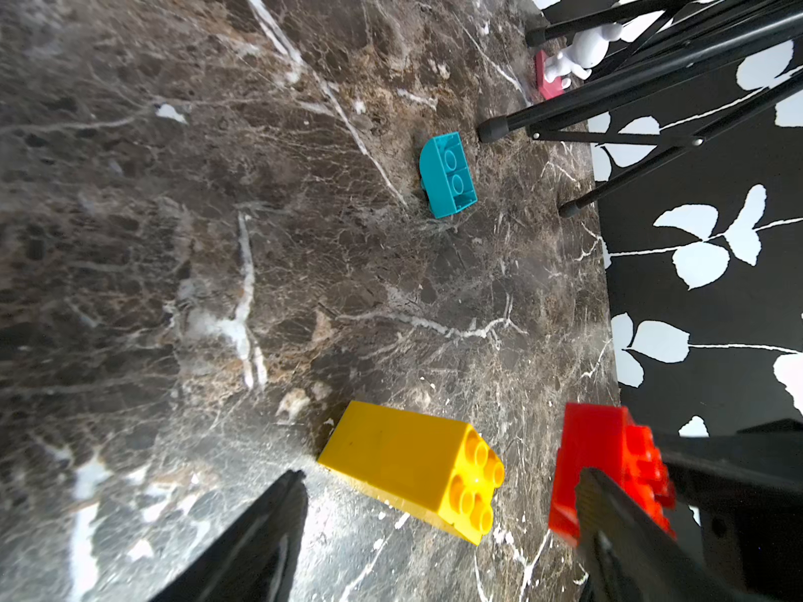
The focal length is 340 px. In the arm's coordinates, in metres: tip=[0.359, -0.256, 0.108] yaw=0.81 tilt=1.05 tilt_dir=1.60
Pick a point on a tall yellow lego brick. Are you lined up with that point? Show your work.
Tall yellow lego brick: at (416, 460)
Where the gripper would land if lowered vertically: (281, 440)
Error right in the image: about 0.025 m
Error up in the image: about -0.003 m
Image right, in the arm's axes = (cos(yaw), sin(yaw)) = (cos(0.81), sin(0.81)) = (0.689, 0.724)
Image up, in the arm's axes = (-sin(yaw), cos(yaw)) = (-0.724, 0.689)
Move = error right * image right + error up * image up = 0.025 * (0.689, 0.724) + (-0.003) * (-0.724, 0.689) = (0.019, 0.016) m
New position = tip + move = (0.359, -0.256) + (0.019, 0.016) = (0.378, -0.240) m
Length of the move = sqrt(0.019^2 + 0.016^2) = 0.025 m
Lined up (within 0.02 m)? 0.025 >= 0.02, so no
